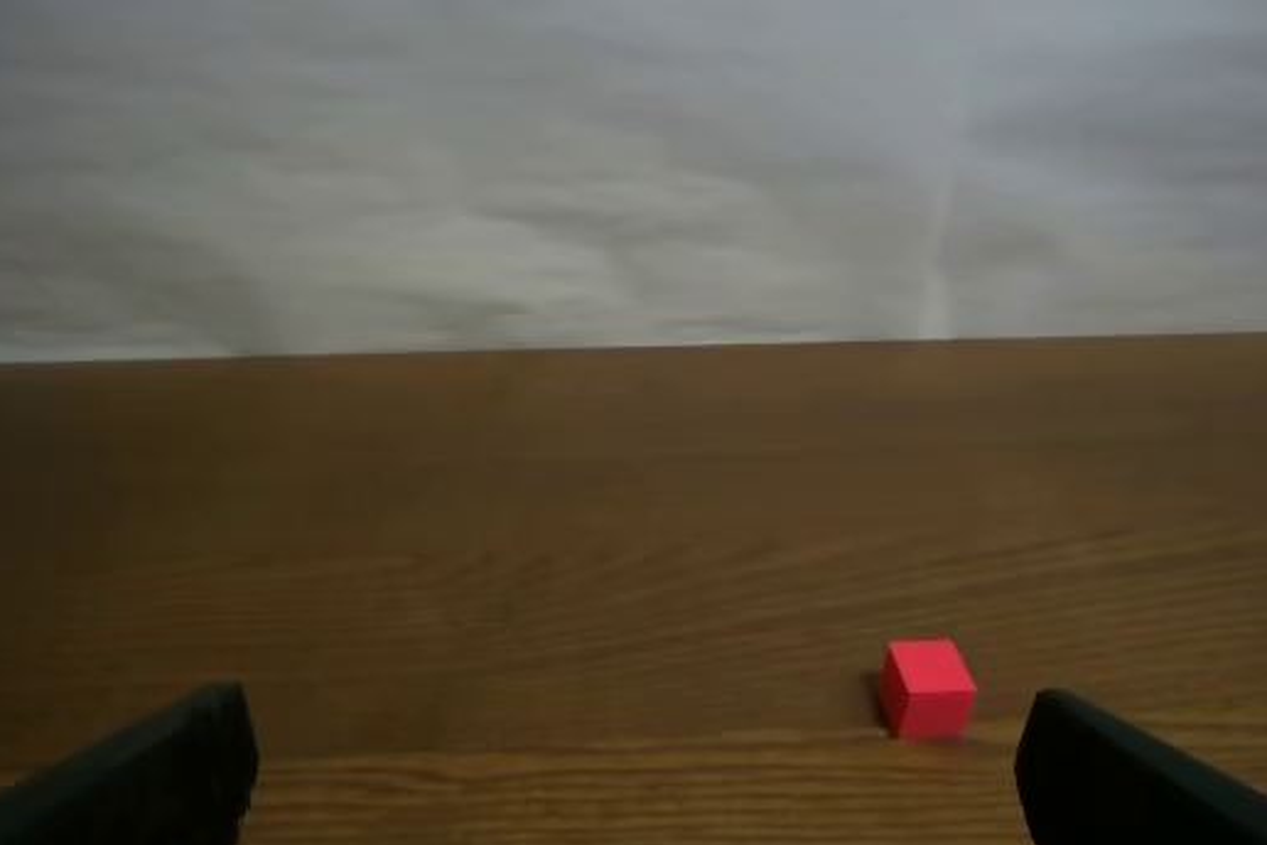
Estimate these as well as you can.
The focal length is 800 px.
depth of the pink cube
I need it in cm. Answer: 29.6 centimeters
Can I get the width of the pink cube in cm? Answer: 3.7 centimeters
